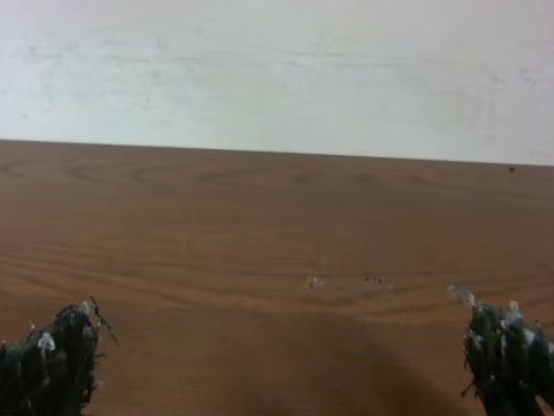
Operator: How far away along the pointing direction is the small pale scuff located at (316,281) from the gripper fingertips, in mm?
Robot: Still 224 millimetres.
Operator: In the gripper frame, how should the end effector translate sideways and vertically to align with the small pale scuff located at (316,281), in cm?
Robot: You'd move 4.1 centimetres right and 14.2 centimetres down.
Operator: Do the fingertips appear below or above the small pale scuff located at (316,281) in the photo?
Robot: In the photo, the fingertips are below the small pale scuff located at (316,281).
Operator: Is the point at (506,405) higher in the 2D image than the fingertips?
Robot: No.
